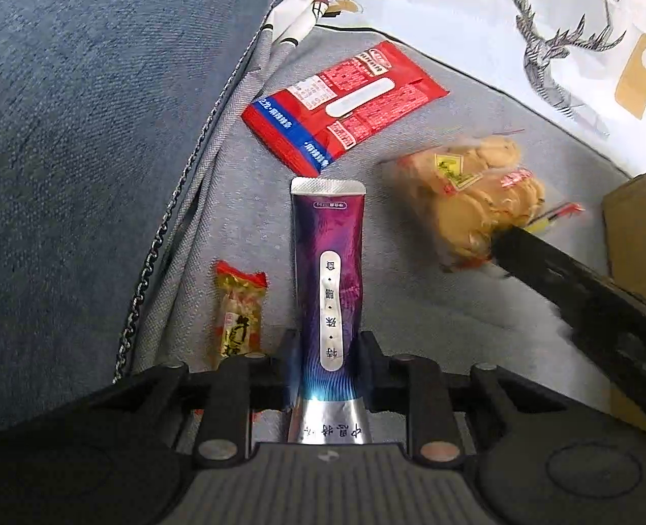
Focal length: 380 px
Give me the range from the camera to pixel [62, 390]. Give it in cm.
8
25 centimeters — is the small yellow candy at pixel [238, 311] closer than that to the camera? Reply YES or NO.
YES
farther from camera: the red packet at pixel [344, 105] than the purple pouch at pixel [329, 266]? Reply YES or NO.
YES
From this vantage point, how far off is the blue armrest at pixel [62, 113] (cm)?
6
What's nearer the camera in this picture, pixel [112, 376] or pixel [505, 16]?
pixel [112, 376]
